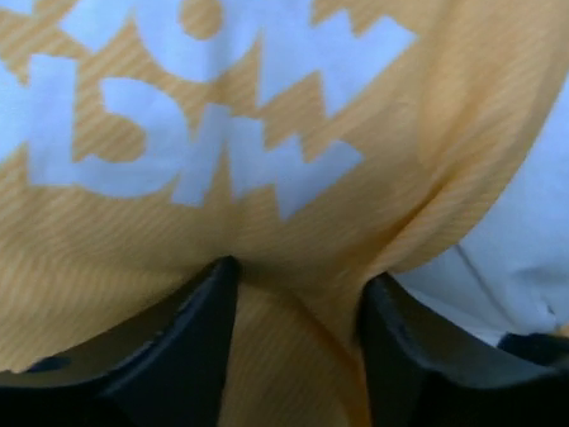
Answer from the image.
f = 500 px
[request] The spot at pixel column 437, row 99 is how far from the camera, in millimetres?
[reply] The spot at pixel column 437, row 99 sits about 119mm away.
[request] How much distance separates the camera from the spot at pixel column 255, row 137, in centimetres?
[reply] About 11.4cm.
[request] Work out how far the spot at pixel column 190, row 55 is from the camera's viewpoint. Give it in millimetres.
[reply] 106mm, roughly.
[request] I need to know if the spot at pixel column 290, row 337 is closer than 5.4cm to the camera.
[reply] no
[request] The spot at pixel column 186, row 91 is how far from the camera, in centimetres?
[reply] 10.7cm from the camera.
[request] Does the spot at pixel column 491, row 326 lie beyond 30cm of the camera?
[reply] no
